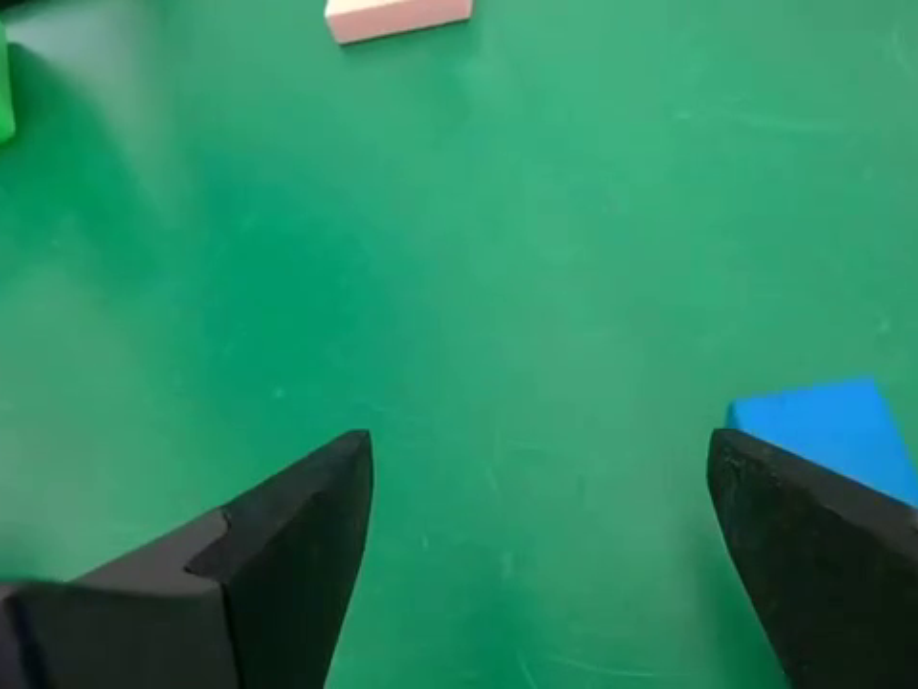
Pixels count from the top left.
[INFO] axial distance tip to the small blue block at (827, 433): 16 millimetres
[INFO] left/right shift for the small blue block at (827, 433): Right: 61 millimetres
